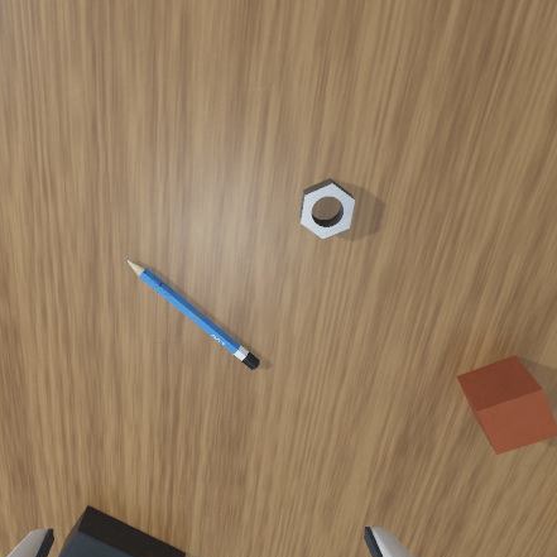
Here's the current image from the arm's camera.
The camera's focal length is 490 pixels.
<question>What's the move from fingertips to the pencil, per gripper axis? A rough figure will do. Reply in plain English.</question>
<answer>0 inches to the left, 1 inch up and 7 inches forward in the gripper frame.</answer>
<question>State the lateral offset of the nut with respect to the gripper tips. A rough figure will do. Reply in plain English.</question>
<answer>3 inches to the right, more or less.</answer>
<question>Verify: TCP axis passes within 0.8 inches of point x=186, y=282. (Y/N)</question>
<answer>N</answer>
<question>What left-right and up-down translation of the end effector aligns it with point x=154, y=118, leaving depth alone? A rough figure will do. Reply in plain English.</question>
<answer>About 1 inch to the left and 5 inches up.</answer>
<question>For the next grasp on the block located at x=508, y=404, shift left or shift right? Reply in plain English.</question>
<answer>I'm going with right.</answer>
